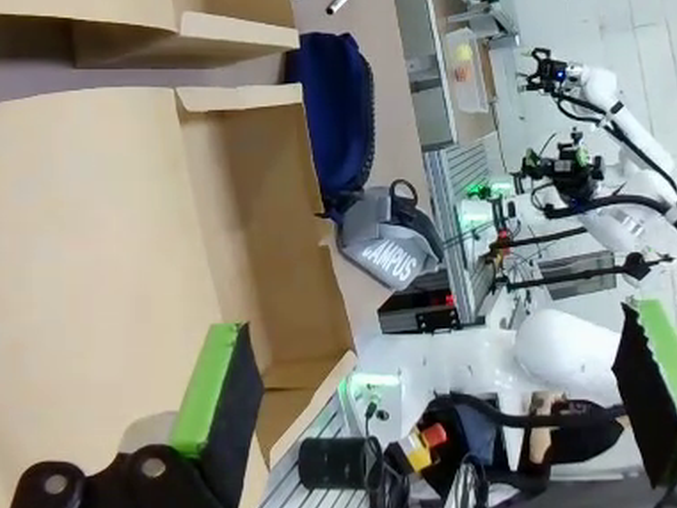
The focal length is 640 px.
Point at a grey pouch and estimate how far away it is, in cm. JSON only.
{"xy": [390, 237], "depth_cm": 78.2}
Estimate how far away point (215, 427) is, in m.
0.107
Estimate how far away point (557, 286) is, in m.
2.798
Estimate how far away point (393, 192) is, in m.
0.766
